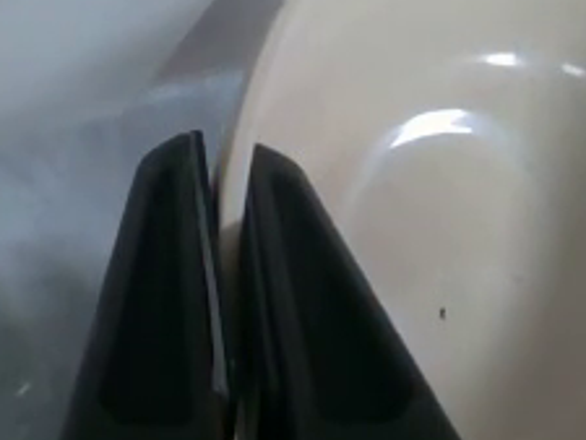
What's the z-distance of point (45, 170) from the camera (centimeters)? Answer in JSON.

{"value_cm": 74}

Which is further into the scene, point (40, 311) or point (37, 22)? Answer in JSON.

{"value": "point (40, 311)"}

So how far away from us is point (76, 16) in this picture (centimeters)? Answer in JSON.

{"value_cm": 44}

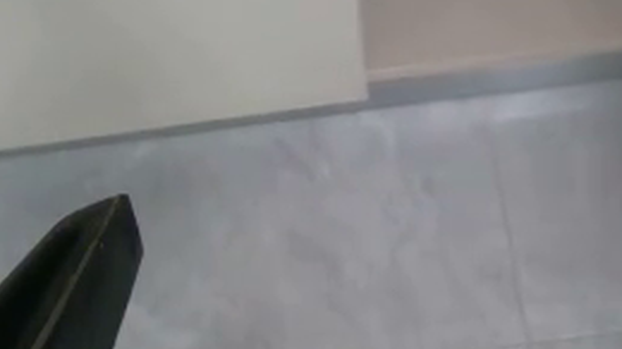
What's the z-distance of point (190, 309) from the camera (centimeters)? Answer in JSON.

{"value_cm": 75}

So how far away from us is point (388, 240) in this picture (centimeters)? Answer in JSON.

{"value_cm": 76}

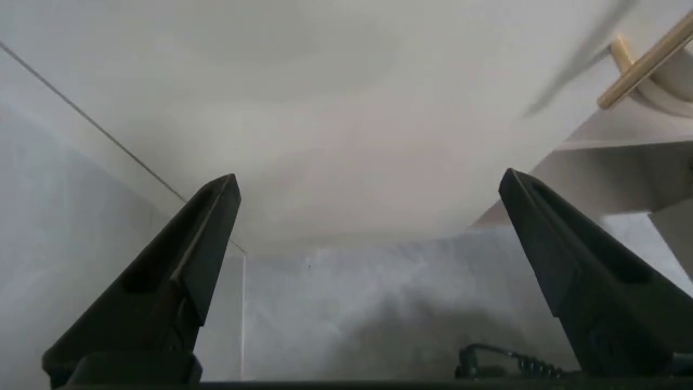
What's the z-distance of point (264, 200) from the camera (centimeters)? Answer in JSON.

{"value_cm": 43}

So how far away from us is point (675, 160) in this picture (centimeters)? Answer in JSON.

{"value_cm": 63}

